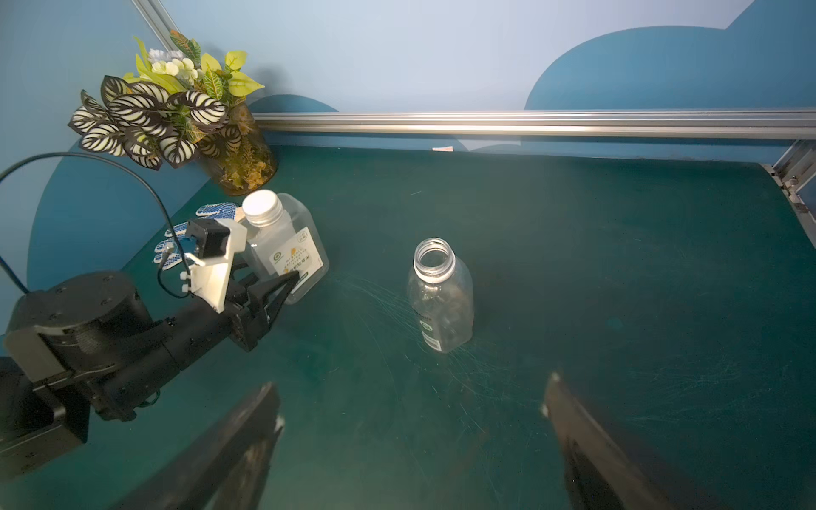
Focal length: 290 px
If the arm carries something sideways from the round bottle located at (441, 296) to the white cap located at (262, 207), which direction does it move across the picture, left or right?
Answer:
left
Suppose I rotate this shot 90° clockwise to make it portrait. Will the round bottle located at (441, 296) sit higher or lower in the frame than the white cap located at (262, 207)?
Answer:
lower
